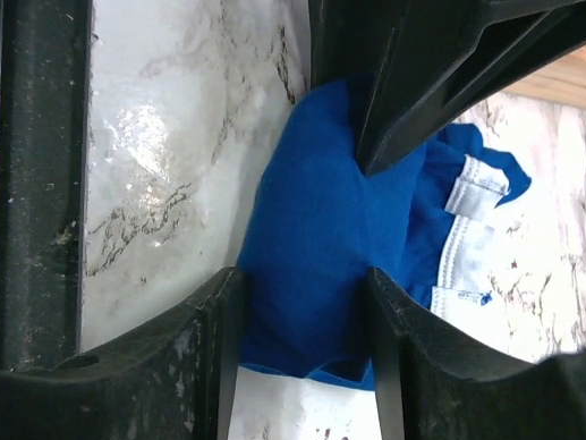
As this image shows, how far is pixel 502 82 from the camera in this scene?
0.135 metres

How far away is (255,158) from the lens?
6.51 inches

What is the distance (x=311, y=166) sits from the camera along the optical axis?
0.146 m

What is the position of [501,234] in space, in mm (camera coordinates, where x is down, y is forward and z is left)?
(8, 232, -112)

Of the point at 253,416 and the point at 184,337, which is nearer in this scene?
the point at 184,337

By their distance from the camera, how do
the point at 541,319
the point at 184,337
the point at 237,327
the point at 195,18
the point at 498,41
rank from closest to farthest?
the point at 184,337, the point at 498,41, the point at 237,327, the point at 195,18, the point at 541,319

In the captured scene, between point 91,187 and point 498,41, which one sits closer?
point 498,41

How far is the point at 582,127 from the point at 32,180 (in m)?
0.309

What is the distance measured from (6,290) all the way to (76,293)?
18mm

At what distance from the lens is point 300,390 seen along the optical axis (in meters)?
0.168

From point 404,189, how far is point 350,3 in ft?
0.216

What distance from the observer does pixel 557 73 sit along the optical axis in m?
0.210

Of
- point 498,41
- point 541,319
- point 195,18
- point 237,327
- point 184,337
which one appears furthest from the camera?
point 541,319

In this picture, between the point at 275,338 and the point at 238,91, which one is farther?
the point at 238,91

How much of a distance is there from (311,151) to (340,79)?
0.105 feet

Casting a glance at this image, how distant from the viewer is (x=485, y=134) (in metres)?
0.230

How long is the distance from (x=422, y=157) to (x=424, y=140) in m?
0.022

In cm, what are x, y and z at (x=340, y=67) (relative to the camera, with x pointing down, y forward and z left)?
(-5.5, 16.0, -1.7)

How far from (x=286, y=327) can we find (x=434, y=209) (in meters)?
0.078

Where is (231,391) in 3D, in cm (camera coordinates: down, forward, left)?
(4.9, 12.8, 1.7)

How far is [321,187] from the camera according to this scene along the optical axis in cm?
14.5

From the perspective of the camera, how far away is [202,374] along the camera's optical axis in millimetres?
99

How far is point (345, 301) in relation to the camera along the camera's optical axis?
140 millimetres
